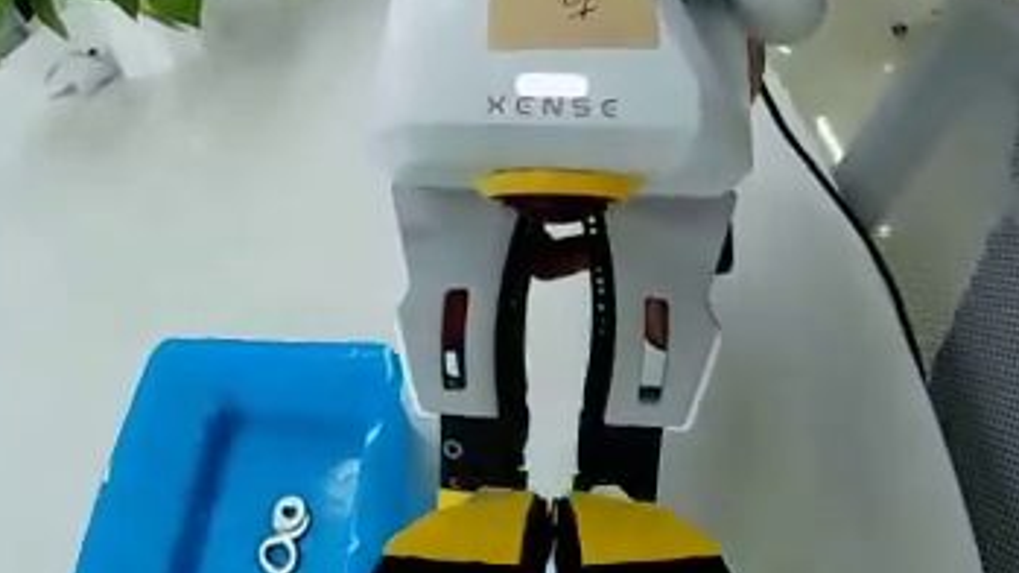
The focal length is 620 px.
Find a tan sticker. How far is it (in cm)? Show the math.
Position in the image: (544, 1)
Edges: (491, 4), (655, 4)
Span in the image = 655 − 491 = 164 px
Physical span ≈ 2.5 cm
Distance from the camera = focal length × physical span / span in the image = 620 × 2.5 / 164 = 9.5 cm
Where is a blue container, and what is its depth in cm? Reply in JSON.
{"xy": [237, 425], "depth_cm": 26.0}
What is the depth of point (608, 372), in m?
0.15
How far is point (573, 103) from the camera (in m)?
0.09
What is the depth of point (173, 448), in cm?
22.7
